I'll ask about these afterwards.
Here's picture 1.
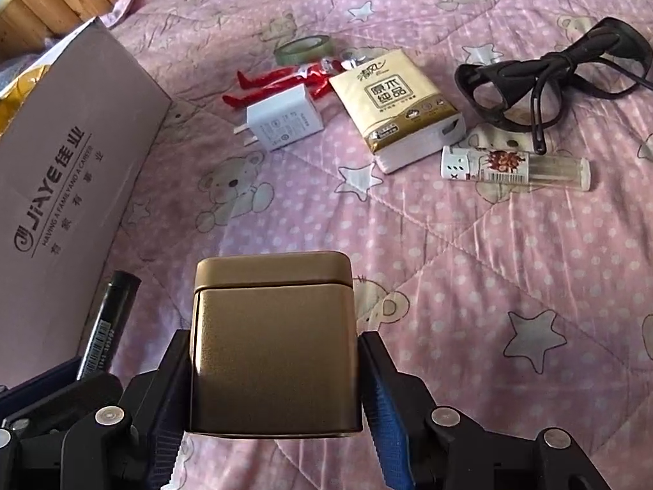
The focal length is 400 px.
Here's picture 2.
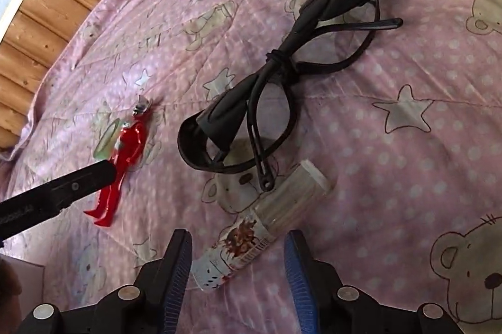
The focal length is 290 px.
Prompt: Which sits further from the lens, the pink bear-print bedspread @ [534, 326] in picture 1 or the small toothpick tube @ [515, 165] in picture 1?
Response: The farther one is the small toothpick tube.

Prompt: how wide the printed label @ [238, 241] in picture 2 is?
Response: That'd be about 1.8 cm.

